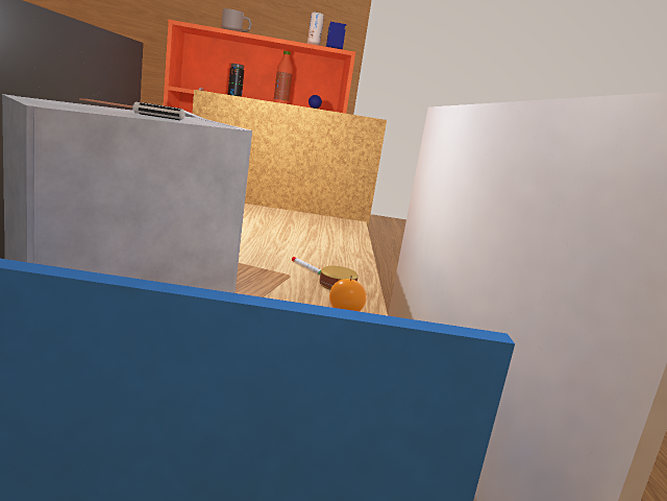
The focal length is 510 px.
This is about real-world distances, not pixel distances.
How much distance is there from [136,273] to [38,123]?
0.244 metres

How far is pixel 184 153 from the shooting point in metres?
0.757

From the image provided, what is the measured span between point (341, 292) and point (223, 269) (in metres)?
0.233

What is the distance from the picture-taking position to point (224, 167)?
80.4cm

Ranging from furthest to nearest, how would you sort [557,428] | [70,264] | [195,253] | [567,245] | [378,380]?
[195,253] → [70,264] → [567,245] → [557,428] → [378,380]

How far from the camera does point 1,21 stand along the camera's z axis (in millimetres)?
1052

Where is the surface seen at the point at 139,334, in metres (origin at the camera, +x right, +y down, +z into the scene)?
(-0.155, 0.067, 0.410)

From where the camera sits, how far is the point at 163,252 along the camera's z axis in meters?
0.781

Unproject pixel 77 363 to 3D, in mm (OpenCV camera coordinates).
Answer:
(-208, 92, 417)

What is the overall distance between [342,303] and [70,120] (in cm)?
54.3

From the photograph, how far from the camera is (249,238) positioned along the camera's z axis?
1.437 metres

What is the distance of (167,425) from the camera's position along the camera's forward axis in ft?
1.413

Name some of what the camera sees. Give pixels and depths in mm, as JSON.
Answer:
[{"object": "screwdriver", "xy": [150, 110], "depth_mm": 782}, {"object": "can", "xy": [335, 276], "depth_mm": 1115}]

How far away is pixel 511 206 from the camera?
85.3cm

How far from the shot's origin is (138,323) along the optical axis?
0.407m

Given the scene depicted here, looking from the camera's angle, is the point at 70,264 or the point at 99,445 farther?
the point at 70,264

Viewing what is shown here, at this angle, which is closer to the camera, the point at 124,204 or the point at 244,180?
the point at 124,204

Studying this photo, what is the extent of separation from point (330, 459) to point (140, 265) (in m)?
0.462
